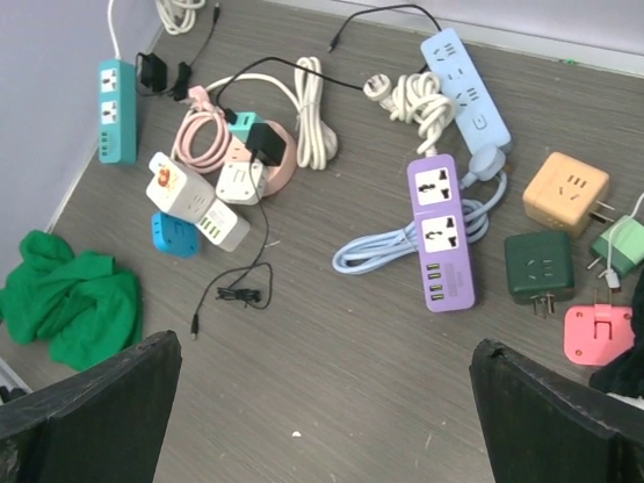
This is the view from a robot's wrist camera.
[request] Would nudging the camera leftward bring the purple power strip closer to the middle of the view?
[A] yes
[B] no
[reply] [B] no
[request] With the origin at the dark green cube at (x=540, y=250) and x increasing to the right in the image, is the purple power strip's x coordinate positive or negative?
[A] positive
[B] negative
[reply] [B] negative
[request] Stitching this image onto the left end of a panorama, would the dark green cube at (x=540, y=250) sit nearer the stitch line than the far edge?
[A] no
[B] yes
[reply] [B] yes
